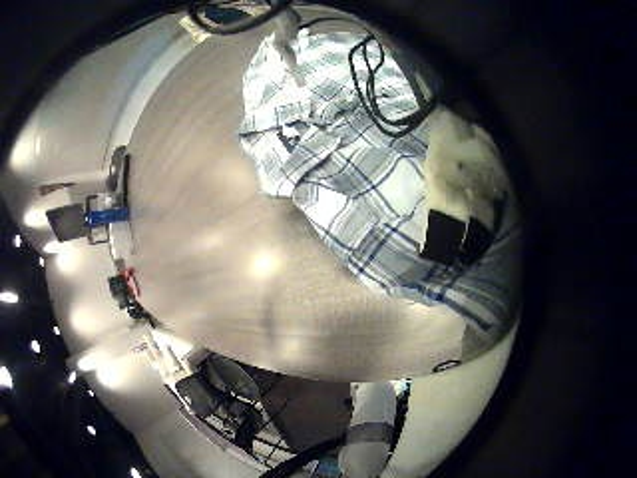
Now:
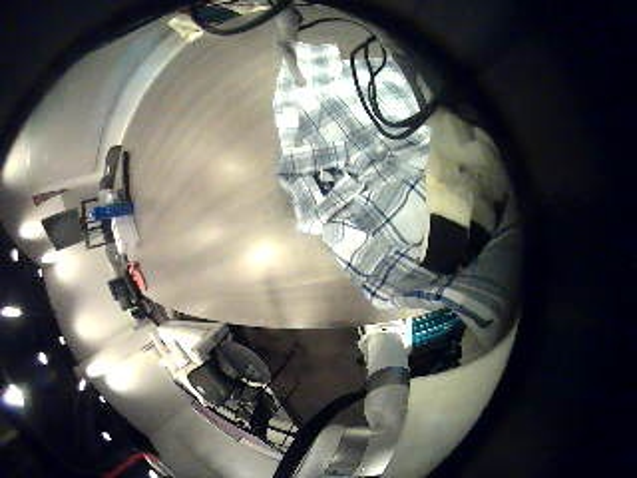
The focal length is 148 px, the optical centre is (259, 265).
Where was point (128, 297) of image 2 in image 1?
[126, 296]
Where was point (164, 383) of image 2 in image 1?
[153, 385]
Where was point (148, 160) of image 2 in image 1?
[145, 167]
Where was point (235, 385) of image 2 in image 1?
[224, 398]
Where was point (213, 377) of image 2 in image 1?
[202, 388]
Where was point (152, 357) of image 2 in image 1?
[144, 358]
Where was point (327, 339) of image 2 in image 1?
hidden
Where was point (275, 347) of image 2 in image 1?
hidden
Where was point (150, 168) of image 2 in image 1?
[146, 176]
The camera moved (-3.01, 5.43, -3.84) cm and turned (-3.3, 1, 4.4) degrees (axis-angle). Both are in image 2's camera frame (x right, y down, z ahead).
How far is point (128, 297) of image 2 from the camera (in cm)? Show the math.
Match in image 1: (126, 296)
Lens distortion: too large to triangulate
Depth by eye ≈ 287.6 cm
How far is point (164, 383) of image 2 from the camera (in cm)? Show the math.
Match in image 1: (153, 385)
Lens distortion: too large to triangulate
Depth by eye ≈ 262.1 cm
